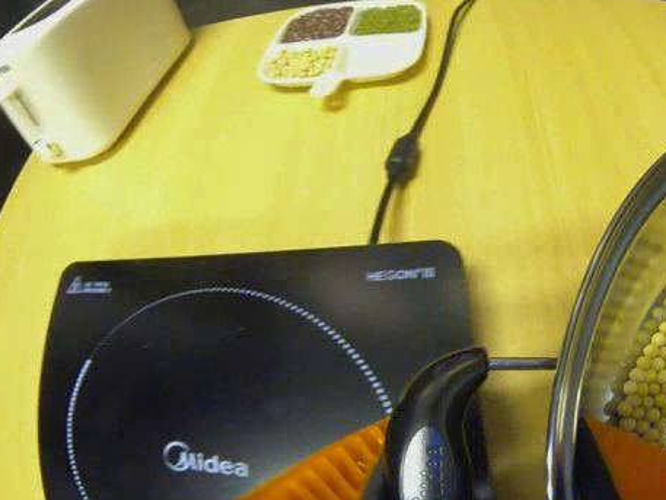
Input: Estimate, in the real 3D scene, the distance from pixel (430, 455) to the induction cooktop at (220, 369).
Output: 152 mm
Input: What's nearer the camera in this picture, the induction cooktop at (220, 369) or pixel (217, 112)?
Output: The induction cooktop at (220, 369)
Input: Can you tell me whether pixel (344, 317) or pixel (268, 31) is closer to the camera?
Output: Pixel (344, 317)
